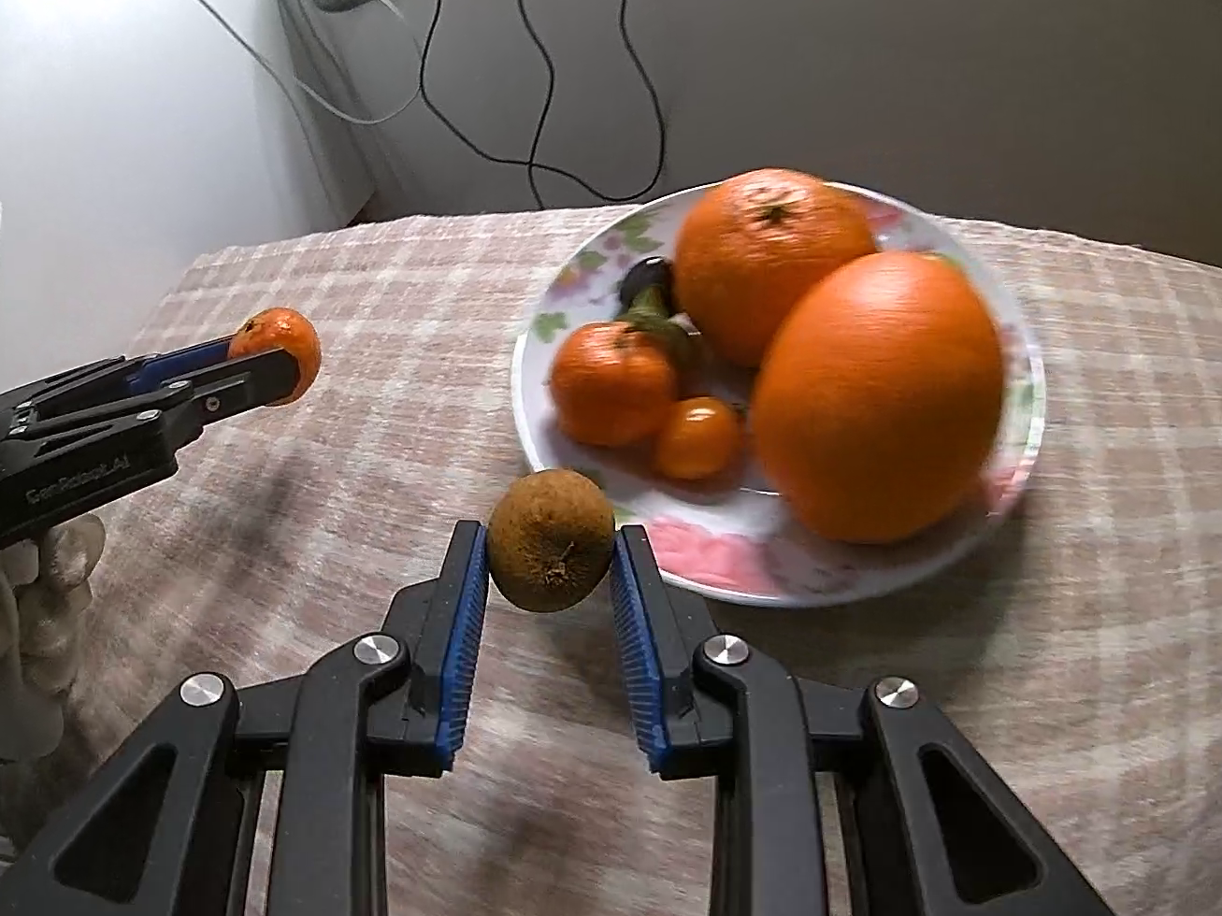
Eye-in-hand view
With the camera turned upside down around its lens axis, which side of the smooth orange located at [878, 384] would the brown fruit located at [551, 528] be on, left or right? Right.
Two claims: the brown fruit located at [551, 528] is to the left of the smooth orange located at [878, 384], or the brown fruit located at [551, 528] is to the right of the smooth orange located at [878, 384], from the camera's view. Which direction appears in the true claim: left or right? Left.
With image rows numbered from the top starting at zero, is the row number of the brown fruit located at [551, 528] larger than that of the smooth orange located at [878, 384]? Yes.
